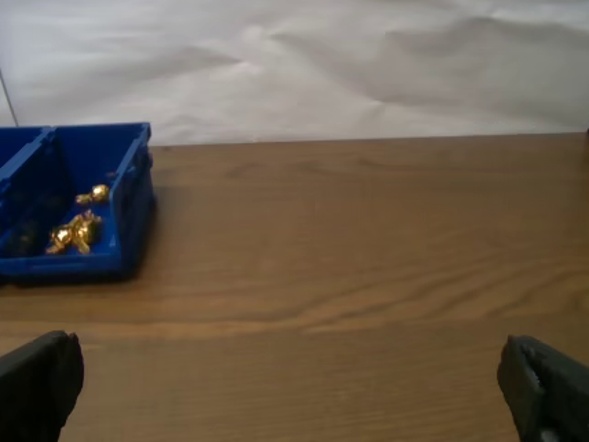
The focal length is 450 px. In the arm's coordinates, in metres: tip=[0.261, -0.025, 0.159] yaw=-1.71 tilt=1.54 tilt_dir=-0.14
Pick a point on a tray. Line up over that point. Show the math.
Tray: pixel (63, 266)
Going straight down, the gripper lands: below the image
Offset right in the image ≈ -0.182 m
Offset up in the image ≈ 0.198 m
Image right, in the arm's axes = (cos(yaw), sin(yaw)) = (cos(-1.71), sin(-1.71)) = (-0.139, -0.990)
Image up, in the arm's axes = (-sin(yaw), cos(yaw)) = (0.990, -0.139)
Move = offset right * image right + offset up * image up = -0.182 * (-0.139, -0.990) + 0.198 * (0.990, -0.139) = (0.221, 0.153) m
Target = tip + move = (0.261, -0.025) + (0.221, 0.153) = (0.482, 0.128) m
Length of the move = sqrt(0.221^2 + 0.153^2) = 0.269 m
Lined up to begin with (within 0.02 m)? 0.269 >= 0.02, so no
